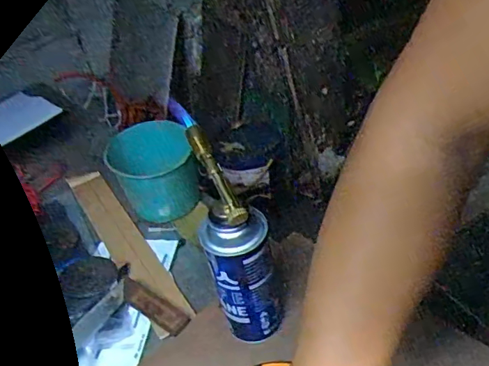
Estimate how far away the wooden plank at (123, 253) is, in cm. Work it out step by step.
Endpoints: (77, 176), (175, 333)
Real span: about 26.8 cm
Span in pixels = sqrt((175 - 77)^2 + (333 - 176)^2) = 185 px
Focal length: about 500 px
Depth = focal length * real span / span in pixels = 500 * 26.8 / 185 = 72.4 cm
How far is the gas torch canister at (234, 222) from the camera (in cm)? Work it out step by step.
Endpoints: (195, 124), (266, 339)
Real span: about 23.9 cm
Span in pixels = sqrt((266 - 195)^2 + (339 - 124)^2) = 226 px
Depth = focal length * real span / span in pixels = 500 * 23.9 / 226 = 52.9 cm
